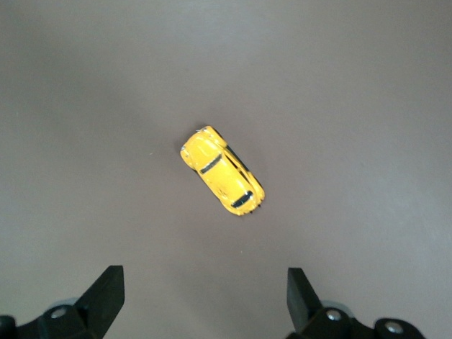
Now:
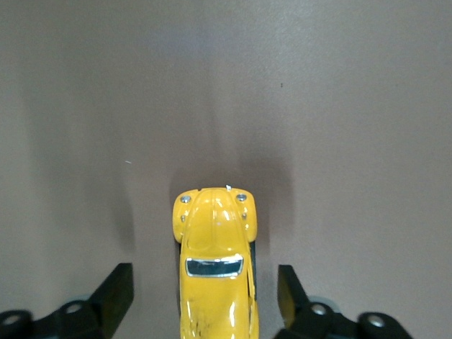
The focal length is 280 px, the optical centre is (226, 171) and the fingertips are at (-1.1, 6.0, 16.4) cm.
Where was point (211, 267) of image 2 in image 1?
[210, 165]
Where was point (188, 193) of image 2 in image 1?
[183, 145]
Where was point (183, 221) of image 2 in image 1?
[187, 157]
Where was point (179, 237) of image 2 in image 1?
[190, 165]
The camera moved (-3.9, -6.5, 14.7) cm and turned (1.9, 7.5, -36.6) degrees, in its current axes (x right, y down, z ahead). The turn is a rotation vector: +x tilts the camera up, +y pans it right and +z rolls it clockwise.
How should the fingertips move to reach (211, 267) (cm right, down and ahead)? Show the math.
Same point in image 1: (210, 165)
Lens distortion: small
With the camera's turn undone = (210, 165) rotated by (-1.9, -7.5, 36.6) degrees = (179, 154)
Shift in y = 154 − 267 = -113 px
Pixels from centre = 154 − 171 = -17 px
Depth = (focal length × move down − pixels from centre × move ahead) ÷ shift = (280 × (-6.5) − (-17) × 14.7) ÷ (-113) = (-1820 − (-249.9)) ÷ (-113) = -1570.1 ÷ (-113) = 13.9 cm
Right of the camera = (x − centre x) × depth ÷ focal length = (211 − 226) × 13.9 ÷ 280 = -0.7 cm
Down from the camera = (y − centre y) × depth ÷ focal length = (267 − 171) × 13.9 ÷ 280 = 4.8 cm
From the fingertips = (right, down, depth) − fingertips = (-0.7, 4.8, 13.9) − (-1.1, 6.0, 16.4) = (0.4, -1.2, -2.5) cm
Is that point where the fingertips would close? maybe
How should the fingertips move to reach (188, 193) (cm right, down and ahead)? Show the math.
Same point in image 1: (183, 145)
Lens distortion: small
With the camera's turn undone = (183, 145) rotated by (-1.9, -7.5, 36.6) degrees = (169, 121)
Shift in y = 121 − 193 = -72 px
Pixels from centre = 121 − 171 = -50 px
Depth = (focal length × move down − pixels from centre × move ahead) ÷ shift = (280 × (-6.5) − (-50) × 14.7) ÷ (-72) = (-1820 − (-735)) ÷ (-72) = -1085 ÷ (-72) = 15.1 cm
Right of the camera = (x − centre x) × depth ÷ focal length = (188 − 226) × 15.1 ÷ 280 = -2.0 cm
Down from the camera = (y − centre y) × depth ÷ focal length = (193 − 171) × 15.1 ÷ 280 = 1.2 cm
From the fingertips = (right, down, depth) − fingertips = (-2.0, 1.2, 15.1) − (-1.1, 6.0, 16.4) = (-0.9, -4.8, -1.3) cm
Is that point where the fingertips would close? no
